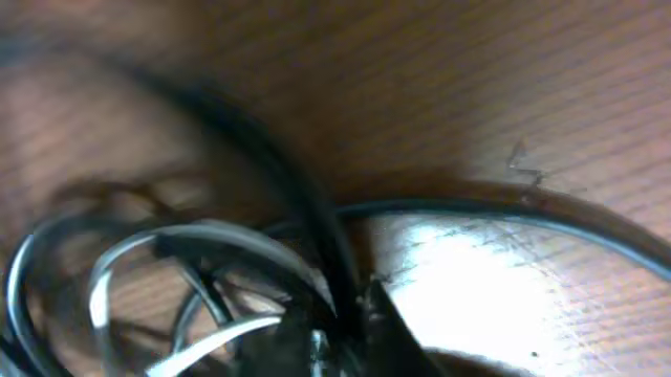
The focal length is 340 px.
what is distance between the surface at column 62, row 160 and the surface at column 439, row 216
103 millimetres
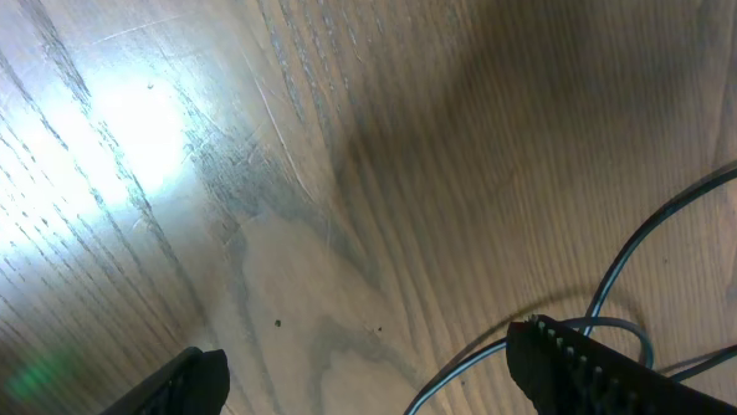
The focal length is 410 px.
what is distance between the surface at column 528, row 234 and the surface at column 195, row 280
158 millimetres
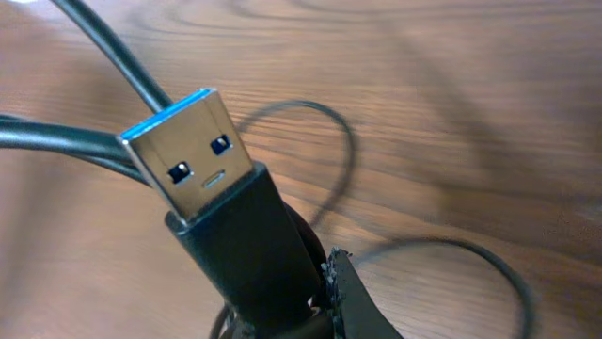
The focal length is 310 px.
what is distance between the surface at column 389, row 287 and the USB plug at column 193, row 161
175 millimetres
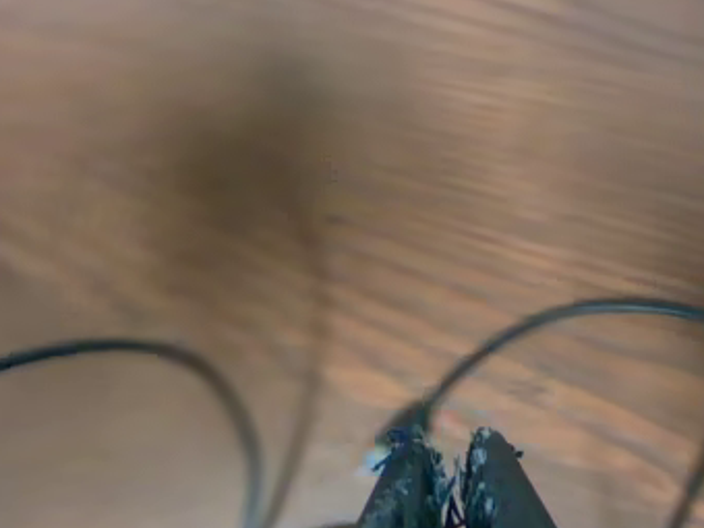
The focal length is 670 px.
what is distance between the surface at column 272, row 92 and the surface at column 504, row 462
315 millimetres
